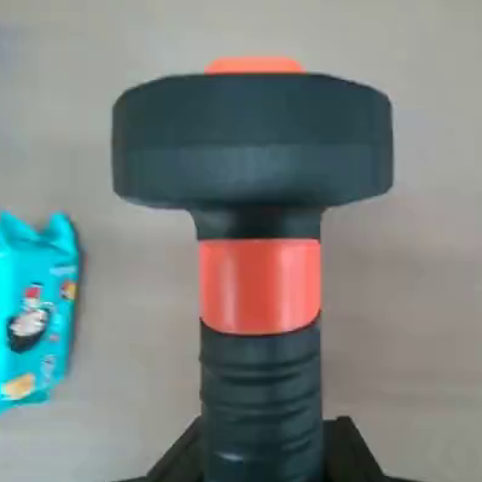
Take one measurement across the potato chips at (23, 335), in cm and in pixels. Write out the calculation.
Actual span ≈ 11.5 cm
Endpoints: (17, 405), (33, 226)
Span in the image = √((33 − 17)² + (405 − 226)²) = 180 px
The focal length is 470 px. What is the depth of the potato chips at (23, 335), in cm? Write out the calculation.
Depth = focal length × actual span ÷ span in the image = 470 × 11.5 ÷ 180 = 30.0 cm
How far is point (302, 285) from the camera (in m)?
0.096
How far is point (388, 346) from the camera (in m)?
0.343
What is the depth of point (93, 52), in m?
0.288
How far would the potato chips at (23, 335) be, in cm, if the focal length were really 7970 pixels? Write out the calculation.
Depth = focal length × actual span ÷ span in the image = 7970 × 11.5 ÷ 180 = 509.2 cm
